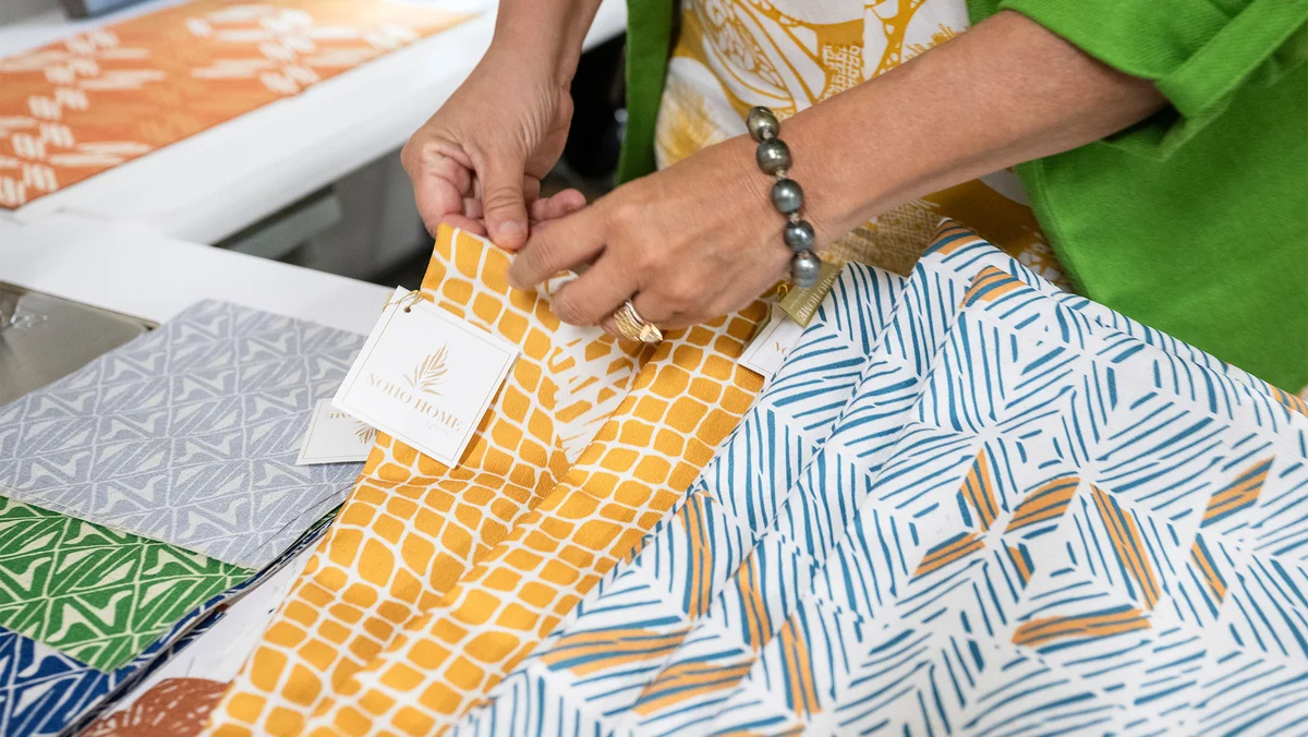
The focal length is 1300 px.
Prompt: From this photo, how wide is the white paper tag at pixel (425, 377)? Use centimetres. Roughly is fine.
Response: 6 centimetres

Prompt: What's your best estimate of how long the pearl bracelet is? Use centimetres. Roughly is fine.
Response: 7 centimetres

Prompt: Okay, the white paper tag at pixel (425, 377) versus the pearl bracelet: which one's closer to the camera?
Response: The pearl bracelet

